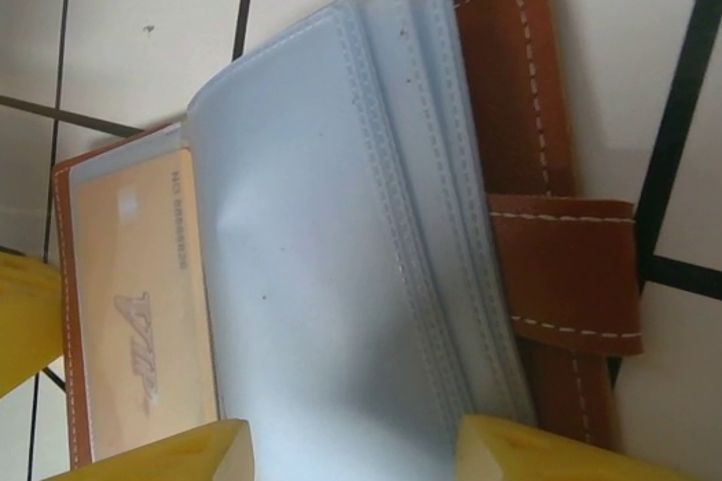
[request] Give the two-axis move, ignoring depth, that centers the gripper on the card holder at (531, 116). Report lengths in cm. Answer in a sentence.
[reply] It needs 2.8 centimetres right and 5.2 centimetres up.
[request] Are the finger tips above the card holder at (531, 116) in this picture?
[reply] No.
